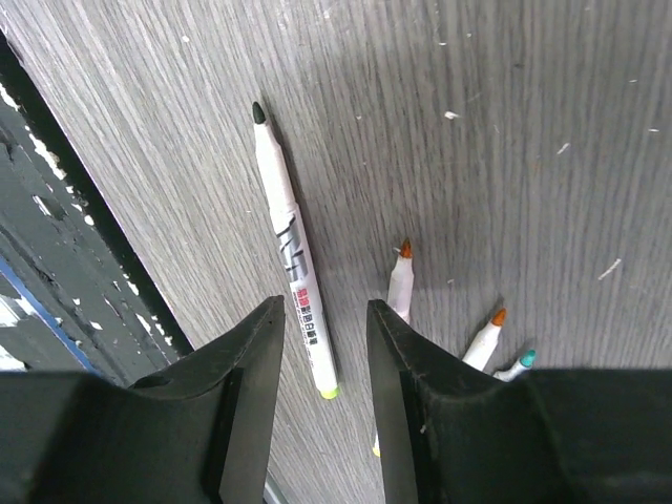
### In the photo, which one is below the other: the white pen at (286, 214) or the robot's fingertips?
The robot's fingertips

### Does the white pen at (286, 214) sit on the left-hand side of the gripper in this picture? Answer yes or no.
Yes

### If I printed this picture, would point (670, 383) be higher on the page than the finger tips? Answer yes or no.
No

